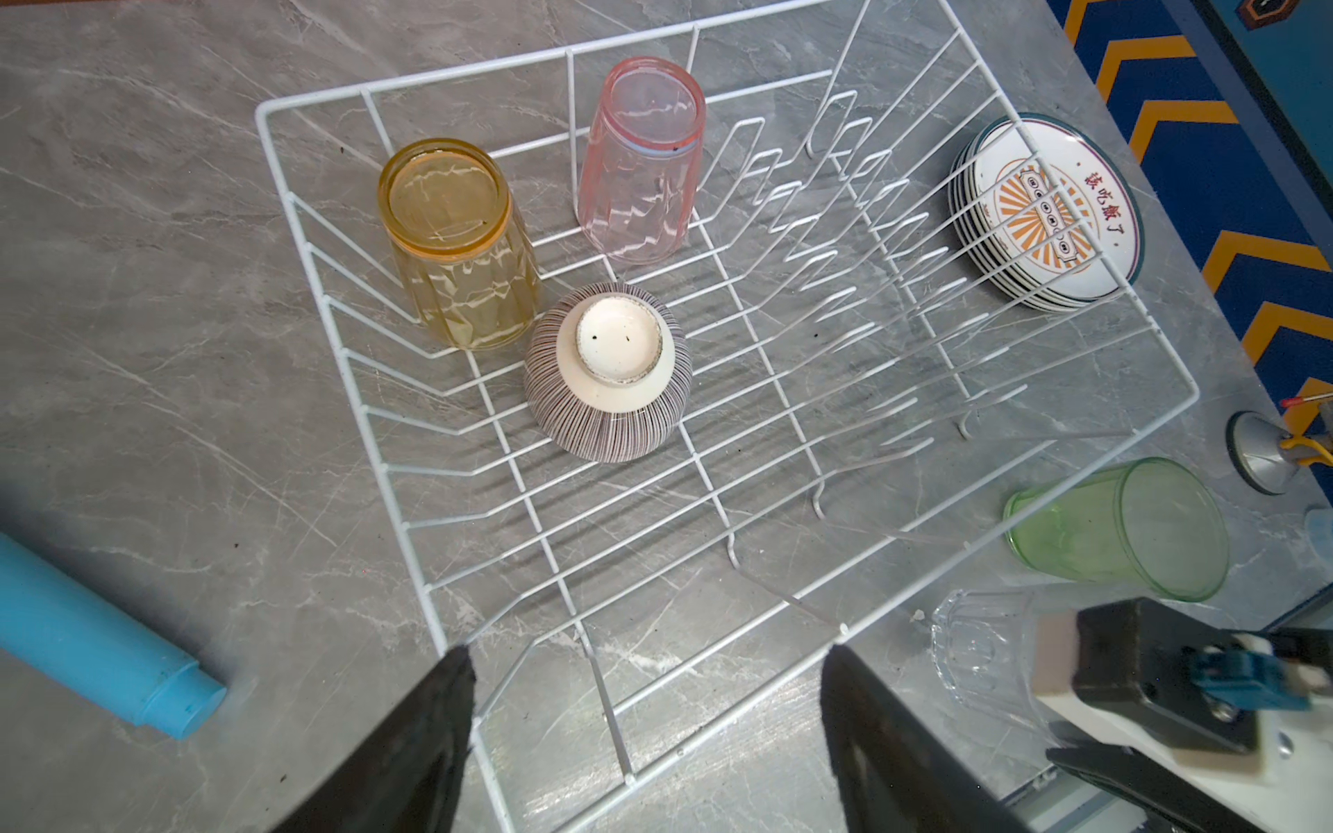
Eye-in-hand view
Q: In a selfie-style mirrored version of this photo, is the light-blue cylinder near (x=94, y=634) on the left side?
A: no
Q: For a person standing opposite the camera and facing it, which side of the pink tumbler near (x=643, y=158) is the green tumbler near (x=1125, y=529) on from their point of view, left or right?
A: left
Q: Which way should the wrist shift in the image, right or left, to go from hovering above the pink tumbler near (x=643, y=158) to hovering above the green tumbler near (x=1125, y=529)?
A: right
Q: After exchanging the two side halves of this picture, would the right half contain the light-blue cylinder near (x=94, y=634)?
A: yes
Q: To bring the yellow tumbler near (x=459, y=245) to the middle of the view, should the viewport pan right or left?
A: left
